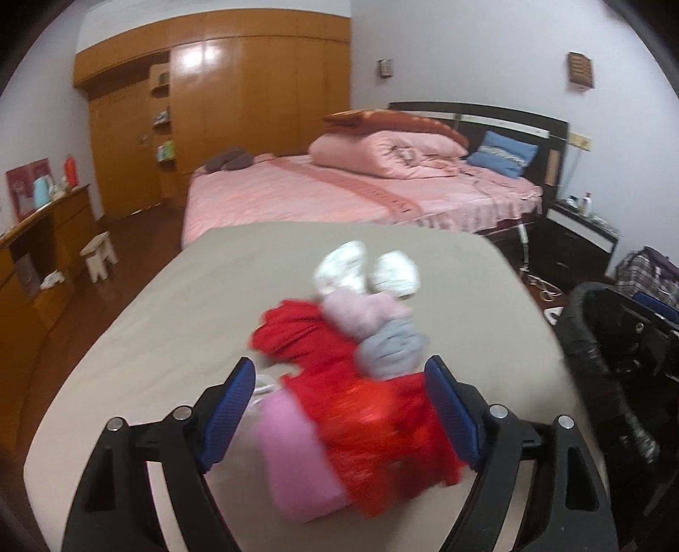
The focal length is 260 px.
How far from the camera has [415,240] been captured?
0.41 metres

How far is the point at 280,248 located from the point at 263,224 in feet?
0.38

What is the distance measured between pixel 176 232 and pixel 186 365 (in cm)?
223.9

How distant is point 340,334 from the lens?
0.20 m

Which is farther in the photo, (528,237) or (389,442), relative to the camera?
(528,237)

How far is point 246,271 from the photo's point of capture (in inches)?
13.31

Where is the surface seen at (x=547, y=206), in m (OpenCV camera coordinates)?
(1.189, -0.476, 1.076)

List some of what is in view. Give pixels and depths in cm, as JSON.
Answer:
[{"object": "tabletop", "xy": [178, 323], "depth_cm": 25.3}]

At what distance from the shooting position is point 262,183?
1046 millimetres

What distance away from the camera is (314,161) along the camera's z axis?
140.7cm

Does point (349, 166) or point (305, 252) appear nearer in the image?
point (305, 252)

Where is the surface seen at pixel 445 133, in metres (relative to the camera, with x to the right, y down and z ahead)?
(0.547, -0.809, 1.090)

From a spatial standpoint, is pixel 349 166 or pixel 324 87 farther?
pixel 324 87

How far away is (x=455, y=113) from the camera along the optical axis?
1659 mm

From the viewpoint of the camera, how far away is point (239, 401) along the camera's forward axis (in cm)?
9.1

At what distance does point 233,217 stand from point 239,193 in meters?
0.30

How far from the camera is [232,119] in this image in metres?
2.33

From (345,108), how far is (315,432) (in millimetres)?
3705
